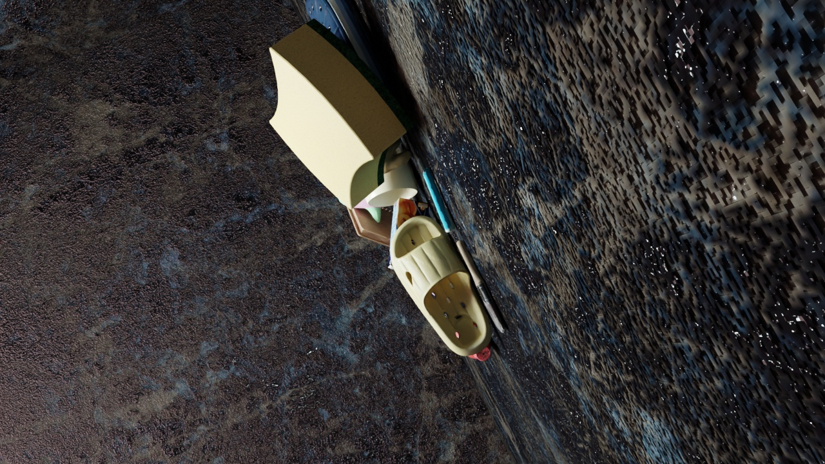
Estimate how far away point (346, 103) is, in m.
0.821
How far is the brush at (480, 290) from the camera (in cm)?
88.3
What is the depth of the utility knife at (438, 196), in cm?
88.9
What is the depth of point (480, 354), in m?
1.142
